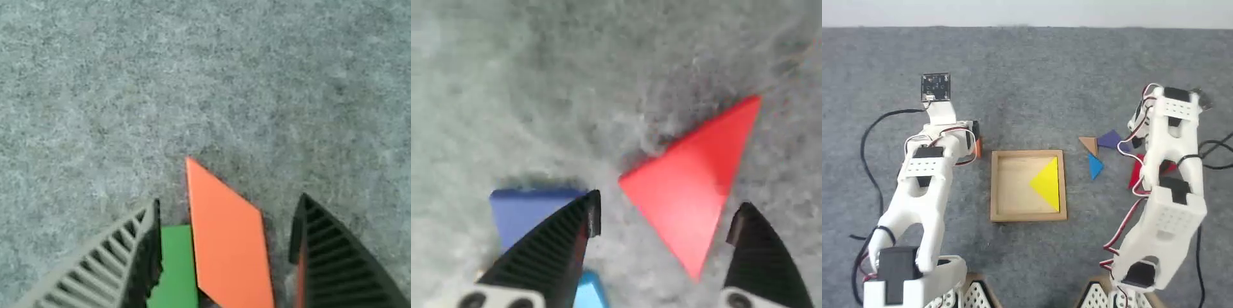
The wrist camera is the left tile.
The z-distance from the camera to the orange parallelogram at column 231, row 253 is 16.3 centimeters.
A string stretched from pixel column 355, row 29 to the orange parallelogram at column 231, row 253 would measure 11.2 centimeters.
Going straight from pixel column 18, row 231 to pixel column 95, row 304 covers 9.6 centimeters.
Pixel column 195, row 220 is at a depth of 16.8 centimeters.
